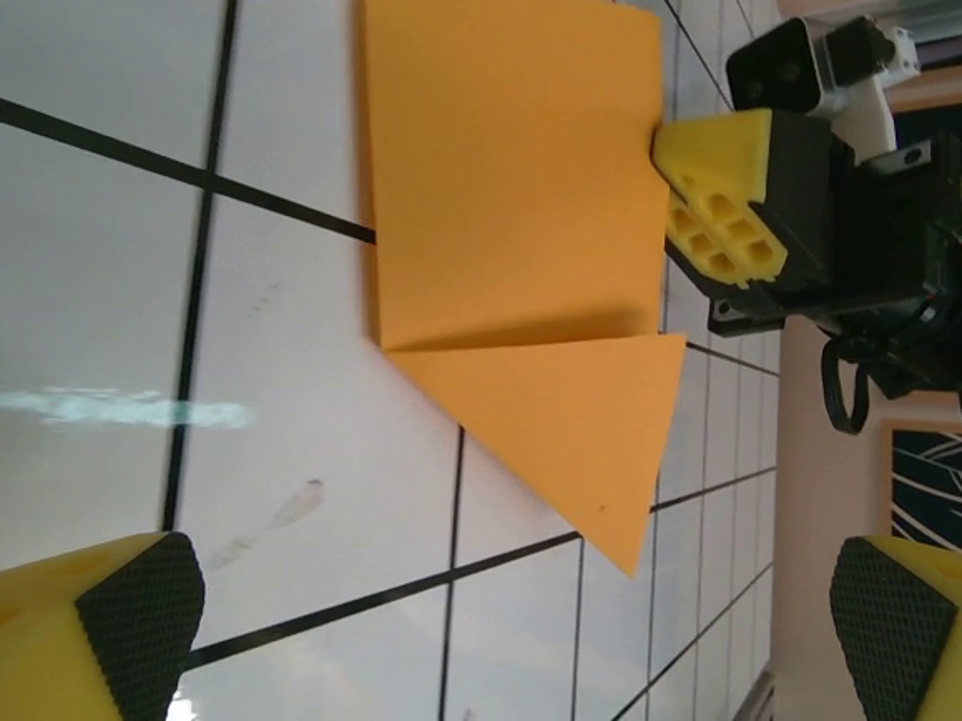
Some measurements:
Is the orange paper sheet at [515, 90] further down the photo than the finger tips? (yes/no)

No.

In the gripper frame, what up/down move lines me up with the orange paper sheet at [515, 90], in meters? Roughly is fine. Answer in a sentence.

It's 0.05 metres up in the gripper's frame.

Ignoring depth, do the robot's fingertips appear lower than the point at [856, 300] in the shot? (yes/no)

Yes.

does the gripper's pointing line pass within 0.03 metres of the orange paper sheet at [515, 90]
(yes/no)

No.

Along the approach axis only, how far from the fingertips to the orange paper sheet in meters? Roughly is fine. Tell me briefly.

Something like 0.14 metres.

